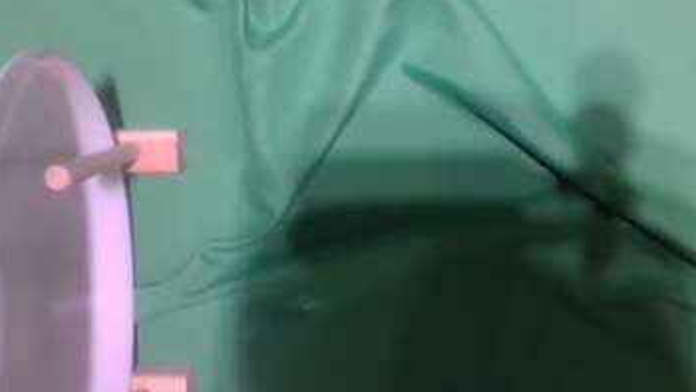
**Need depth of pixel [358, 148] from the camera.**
Seen from the camera, pixel [358, 148] lies at a depth of 16.2in.

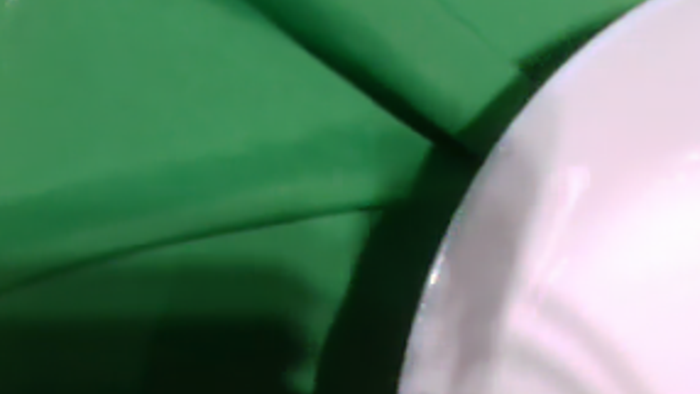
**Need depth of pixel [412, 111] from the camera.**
Seen from the camera, pixel [412, 111] lies at a depth of 9.1in.

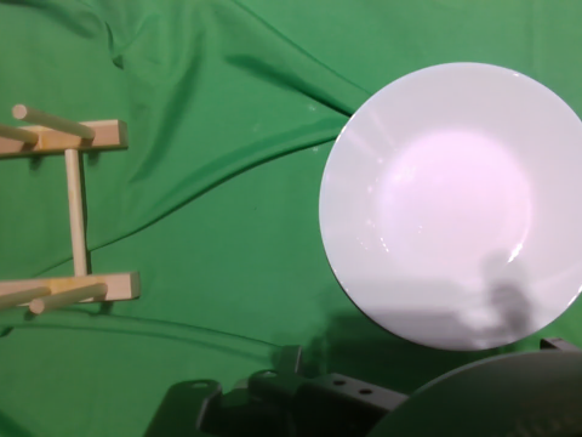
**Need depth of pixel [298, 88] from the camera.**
Seen from the camera, pixel [298, 88] lies at a depth of 16.4in.

